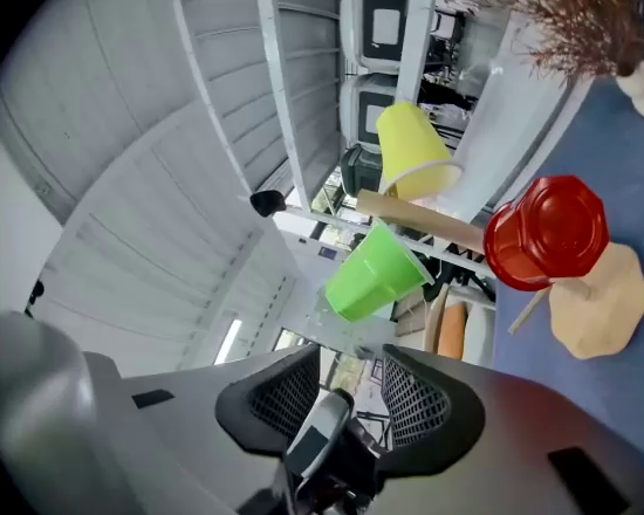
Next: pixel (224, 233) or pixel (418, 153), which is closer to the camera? Closer: pixel (418, 153)
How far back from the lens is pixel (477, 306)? The camera is 0.784 m from pixel (477, 306).
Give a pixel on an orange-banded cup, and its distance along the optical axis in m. I don't see any orange-banded cup in this image.
